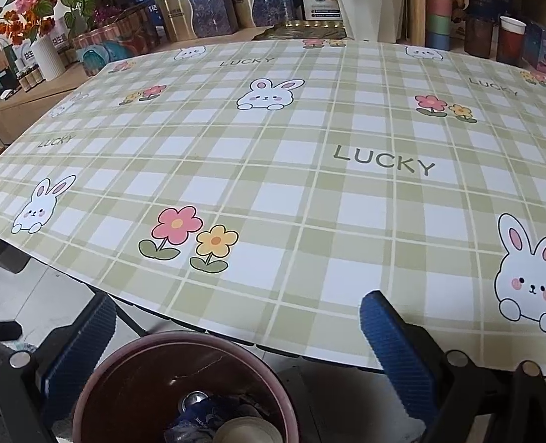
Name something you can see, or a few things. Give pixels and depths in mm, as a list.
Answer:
- green checked rabbit cloth [338, 172]: 251 mm

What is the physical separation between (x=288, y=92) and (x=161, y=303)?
29.3 centimetres

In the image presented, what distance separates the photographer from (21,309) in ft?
2.419

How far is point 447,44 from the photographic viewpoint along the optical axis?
0.503 m

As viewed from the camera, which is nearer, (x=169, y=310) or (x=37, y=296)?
(x=169, y=310)

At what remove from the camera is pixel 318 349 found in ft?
0.519

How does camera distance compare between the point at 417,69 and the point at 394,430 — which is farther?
the point at 394,430

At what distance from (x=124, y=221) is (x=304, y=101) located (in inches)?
9.35

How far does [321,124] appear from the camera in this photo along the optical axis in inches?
11.86

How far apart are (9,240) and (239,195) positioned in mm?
267

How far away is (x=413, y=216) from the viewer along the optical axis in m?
0.210

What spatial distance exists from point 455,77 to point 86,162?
531 mm

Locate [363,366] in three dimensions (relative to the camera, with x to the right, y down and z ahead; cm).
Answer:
(5.1, 7.8, 14.8)

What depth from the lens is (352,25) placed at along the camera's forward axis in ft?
1.768

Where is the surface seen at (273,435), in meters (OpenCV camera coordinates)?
(0.009, 0.291, 0.341)

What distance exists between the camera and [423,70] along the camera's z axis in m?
0.382

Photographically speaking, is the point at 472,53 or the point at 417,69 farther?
the point at 472,53

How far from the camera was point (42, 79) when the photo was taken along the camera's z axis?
0.948 m
